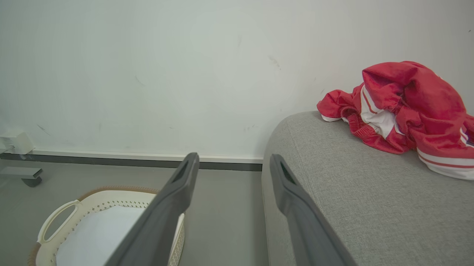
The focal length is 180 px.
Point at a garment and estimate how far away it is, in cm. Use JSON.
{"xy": [402, 110], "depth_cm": 26.5}
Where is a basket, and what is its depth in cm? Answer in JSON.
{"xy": [107, 197], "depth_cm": 50.3}
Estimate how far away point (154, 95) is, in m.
0.605
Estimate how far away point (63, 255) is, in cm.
39.3
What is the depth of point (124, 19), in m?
0.481
